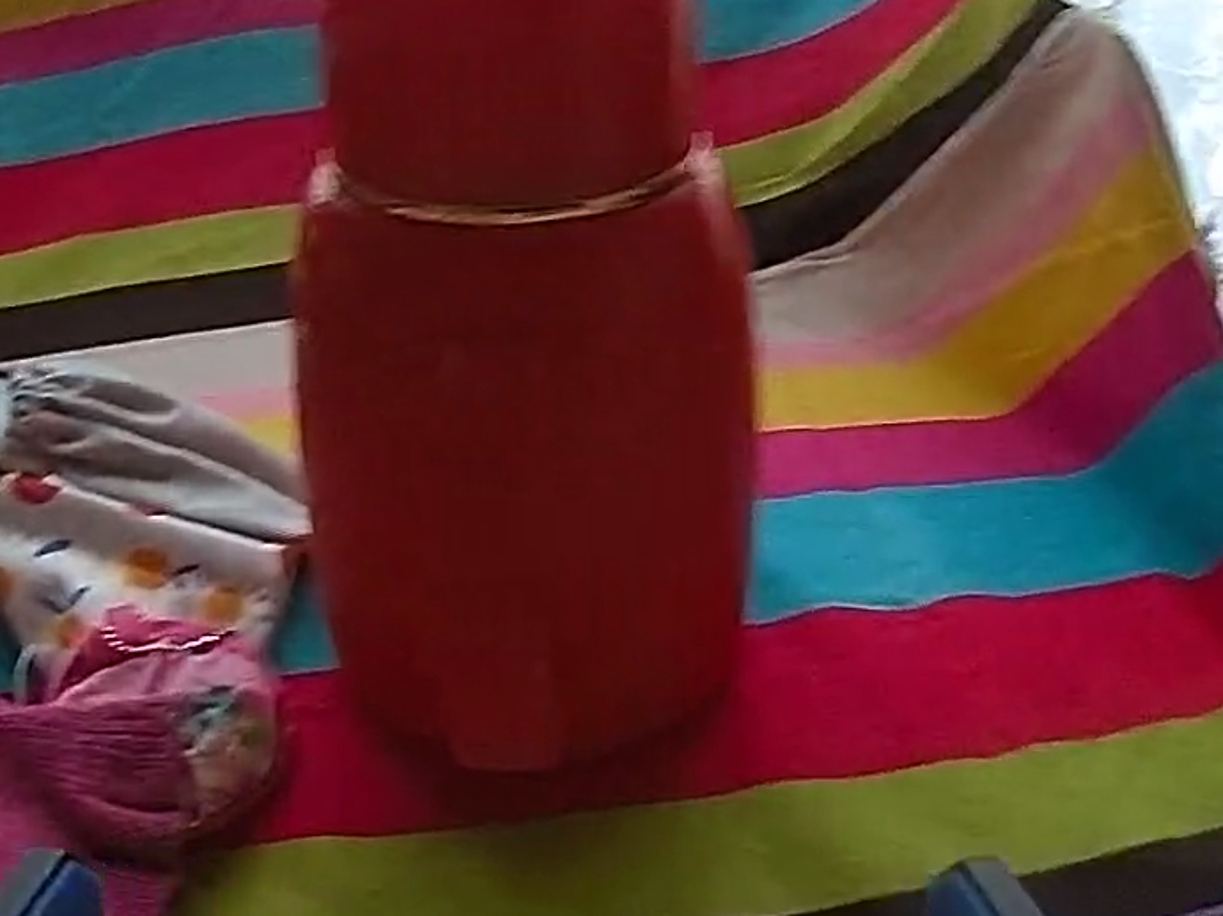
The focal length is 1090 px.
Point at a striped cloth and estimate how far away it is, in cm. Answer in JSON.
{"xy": [1016, 636], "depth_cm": 34.8}
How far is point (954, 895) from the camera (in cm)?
10.4
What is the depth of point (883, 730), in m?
0.325
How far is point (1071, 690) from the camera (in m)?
0.330
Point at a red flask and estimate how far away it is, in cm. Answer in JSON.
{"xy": [523, 316], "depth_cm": 23.3}
